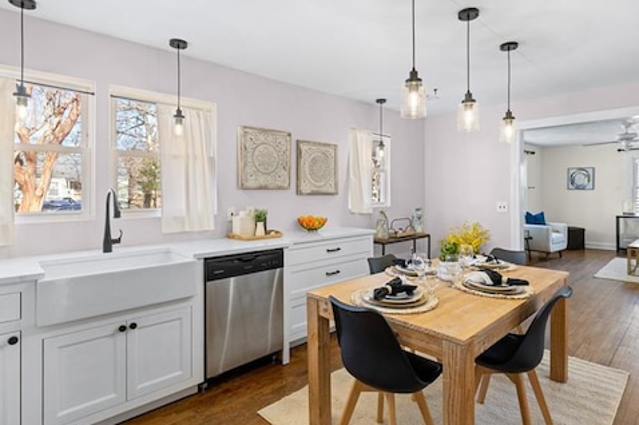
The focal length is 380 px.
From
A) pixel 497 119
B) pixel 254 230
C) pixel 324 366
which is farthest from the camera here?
pixel 497 119

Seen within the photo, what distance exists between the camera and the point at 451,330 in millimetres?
1576

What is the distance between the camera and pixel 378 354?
1.70 metres

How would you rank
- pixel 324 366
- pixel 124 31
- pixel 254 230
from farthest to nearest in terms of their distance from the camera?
pixel 254 230, pixel 124 31, pixel 324 366

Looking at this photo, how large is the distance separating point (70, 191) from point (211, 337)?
4.71ft

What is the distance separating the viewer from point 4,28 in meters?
2.33

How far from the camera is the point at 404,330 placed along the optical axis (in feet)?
5.63

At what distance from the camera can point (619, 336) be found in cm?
347

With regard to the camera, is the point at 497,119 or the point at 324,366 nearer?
the point at 324,366

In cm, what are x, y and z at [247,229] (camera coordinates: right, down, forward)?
(-61, 14, 328)

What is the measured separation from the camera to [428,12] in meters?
2.24

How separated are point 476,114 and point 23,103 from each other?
8.99ft

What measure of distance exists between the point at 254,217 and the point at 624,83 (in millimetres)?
3911

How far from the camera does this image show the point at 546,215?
348 inches

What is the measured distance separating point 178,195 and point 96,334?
1206mm

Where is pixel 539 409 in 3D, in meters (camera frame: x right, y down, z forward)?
(1.37, 1.22, 2.36)

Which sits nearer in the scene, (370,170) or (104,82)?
(104,82)

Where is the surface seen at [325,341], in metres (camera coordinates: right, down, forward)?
(0.04, 0.72, 2.15)

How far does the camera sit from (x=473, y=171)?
485 centimetres

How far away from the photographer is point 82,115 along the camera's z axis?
2.72 meters

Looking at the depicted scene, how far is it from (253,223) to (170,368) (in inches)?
49.9

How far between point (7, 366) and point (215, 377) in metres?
1.25

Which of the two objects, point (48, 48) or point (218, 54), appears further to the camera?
point (218, 54)
